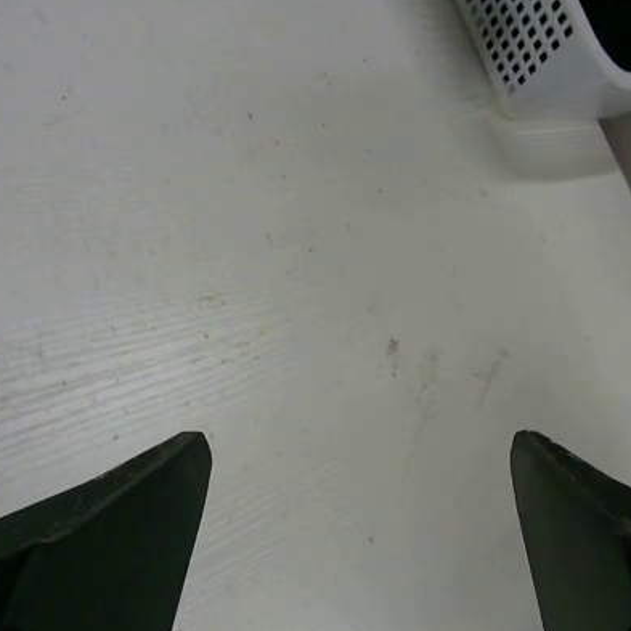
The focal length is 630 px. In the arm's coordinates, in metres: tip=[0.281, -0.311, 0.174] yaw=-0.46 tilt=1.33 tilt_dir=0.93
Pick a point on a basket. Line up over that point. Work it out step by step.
Basket: at (551, 69)
Going straight down, the gripper lands at: (150, 531)
Gap right in the picture: about 0.226 m
Gap up in the picture: about 0.350 m
Picture right, in the arm's axes = (cos(yaw), sin(yaw)) = (cos(-0.46), sin(-0.46)) = (0.896, -0.444)
Picture up, in the arm's axes = (-sin(yaw), cos(yaw)) = (0.444, 0.896)
Move = gap right * picture right + gap up * picture up = 0.226 * (0.896, -0.444) + 0.350 * (0.444, 0.896) = (0.358, 0.213) m
Target = tip + move = (0.281, -0.311) + (0.358, 0.213) = (0.639, -0.098) m
Distance to move = sqrt(0.358^2 + 0.213^2) = 0.417 m
Lined up before the move (within 0.02 m)? 0.417 >= 0.02, so no
